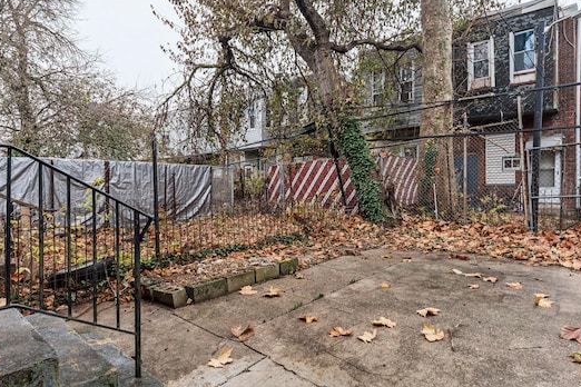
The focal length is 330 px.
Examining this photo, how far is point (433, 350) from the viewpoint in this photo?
7.22 feet

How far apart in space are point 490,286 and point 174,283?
3.41 metres

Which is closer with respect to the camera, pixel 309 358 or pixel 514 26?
pixel 309 358

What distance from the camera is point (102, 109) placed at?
9.87 metres

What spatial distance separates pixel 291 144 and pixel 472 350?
323 inches

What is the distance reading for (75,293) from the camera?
3836 millimetres

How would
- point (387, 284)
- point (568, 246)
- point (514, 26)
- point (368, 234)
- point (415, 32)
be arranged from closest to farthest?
point (387, 284) < point (568, 246) < point (368, 234) < point (415, 32) < point (514, 26)

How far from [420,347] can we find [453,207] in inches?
214

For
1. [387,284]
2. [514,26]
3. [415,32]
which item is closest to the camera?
[387,284]

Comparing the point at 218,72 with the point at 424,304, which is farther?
the point at 218,72

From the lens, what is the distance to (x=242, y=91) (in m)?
9.36

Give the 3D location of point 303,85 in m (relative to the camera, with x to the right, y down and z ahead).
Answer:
(0.40, -3.26, 9.62)

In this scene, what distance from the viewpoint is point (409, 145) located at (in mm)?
13066

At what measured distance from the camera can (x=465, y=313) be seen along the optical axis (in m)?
2.72

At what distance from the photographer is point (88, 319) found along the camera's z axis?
3188 mm

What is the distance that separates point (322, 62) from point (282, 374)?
6.93 m

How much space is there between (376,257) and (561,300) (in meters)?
2.34

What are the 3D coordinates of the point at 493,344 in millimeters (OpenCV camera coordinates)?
(1403, 1036, 2208)

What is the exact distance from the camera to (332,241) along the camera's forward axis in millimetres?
5992

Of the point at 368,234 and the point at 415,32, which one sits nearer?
the point at 368,234

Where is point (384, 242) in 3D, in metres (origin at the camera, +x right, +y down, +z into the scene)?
(1.71, 0.89, 5.83)

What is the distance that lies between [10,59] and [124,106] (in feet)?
9.11

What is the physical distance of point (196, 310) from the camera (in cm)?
327
